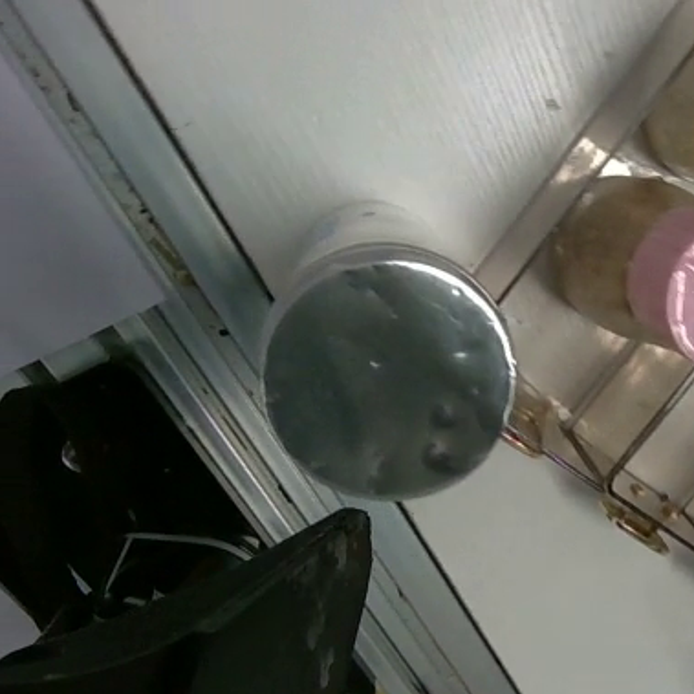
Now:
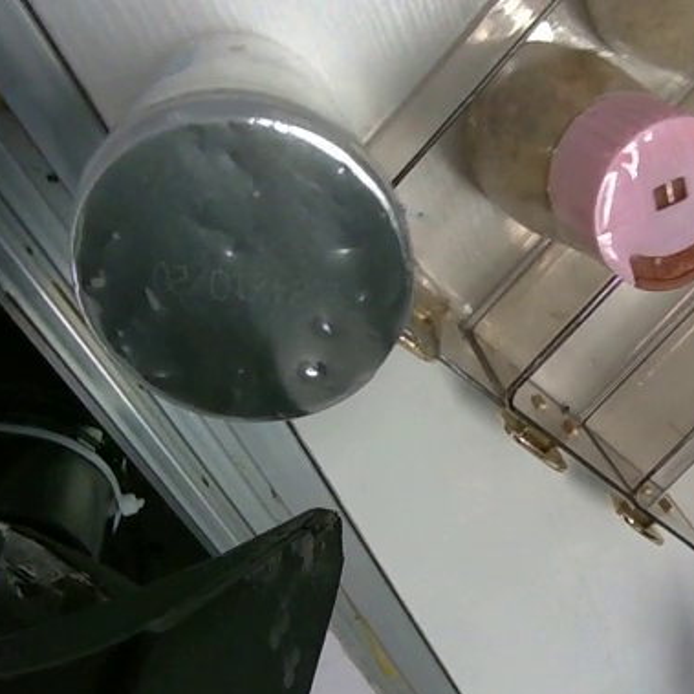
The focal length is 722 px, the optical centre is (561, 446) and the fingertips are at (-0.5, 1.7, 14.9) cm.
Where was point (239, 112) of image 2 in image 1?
[379, 258]
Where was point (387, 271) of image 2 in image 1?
[494, 369]
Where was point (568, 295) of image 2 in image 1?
[655, 389]
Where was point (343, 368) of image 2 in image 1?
[461, 452]
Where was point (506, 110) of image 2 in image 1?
[587, 236]
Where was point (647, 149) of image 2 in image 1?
out of view
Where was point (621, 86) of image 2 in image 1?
[683, 203]
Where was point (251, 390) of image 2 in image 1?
[388, 473]
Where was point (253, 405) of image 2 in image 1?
[389, 485]
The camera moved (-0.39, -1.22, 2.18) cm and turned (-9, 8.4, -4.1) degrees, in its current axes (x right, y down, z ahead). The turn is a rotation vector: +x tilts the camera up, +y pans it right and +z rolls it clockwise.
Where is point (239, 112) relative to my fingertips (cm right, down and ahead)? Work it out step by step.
Match in image 1: (379, 258)
Lens distortion: small, but the point shifts too little to triangulate reliably
Estimated depth ≈ 11.4 cm
Right of the camera = (x - centre x) · depth / focal length = (239 - 561) · 11.4 / 722 = -5.1 cm
Down from the camera = (y - centre y) · depth / focal length = (112 - 446) · 11.4 / 722 = -5.3 cm
From the fingertips = (right, down, depth) - fingertips = (-5.1, -5.3, 11.4) - (-0.5, 1.7, 14.9) = (-4.6, -7.0, -3.5) cm
Between the fingers? no
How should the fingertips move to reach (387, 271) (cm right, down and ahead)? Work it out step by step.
Match in image 1: (494, 369)
Lens distortion: small
With the camera's turn undone = (494, 369) rotated by (9, -8.4, 4.1) degrees = (391, 239)
Parallax in y = 239 - 271 = -32 px
Pixels from centre = 239 - 446 = -207 px
Depth = (focal length · move down - pixels from centre · move ahead) / parallax = (722 · (-1.22) - (-207) · 2.18) / (-32) = (-880.84 - (-451.26)) / (-32) = -429.58 / (-32) = 13.4 cm
Right of the camera = (x - centre x) · depth / focal length = (387 - 561) · 13.4 / 722 = -3.2 cm
Down from the camera = (y - centre y) · depth / focal length = (271 - 446) · 13.4 / 722 = -3.2 cm
From the fingertips = (right, down, depth) - fingertips = (-3.2, -3.2, 13.4) - (-0.5, 1.7, 14.9) = (-2.7, -4.9, -1.5) cm
Between the fingers? no
